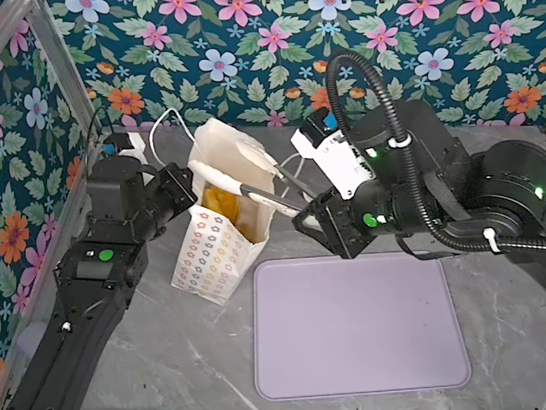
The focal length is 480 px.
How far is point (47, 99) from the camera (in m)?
1.078
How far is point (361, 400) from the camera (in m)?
0.829
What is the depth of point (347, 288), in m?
0.948
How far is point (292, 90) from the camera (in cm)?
118.2
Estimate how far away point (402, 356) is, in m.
0.869
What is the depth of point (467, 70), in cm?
113.8
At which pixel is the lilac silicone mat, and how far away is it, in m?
(354, 324), 0.908 m
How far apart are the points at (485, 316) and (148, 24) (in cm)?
91.0
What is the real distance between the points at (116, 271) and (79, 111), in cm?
79.2
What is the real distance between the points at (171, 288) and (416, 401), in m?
0.491
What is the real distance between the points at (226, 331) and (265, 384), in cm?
12.6
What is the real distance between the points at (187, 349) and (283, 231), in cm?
30.4
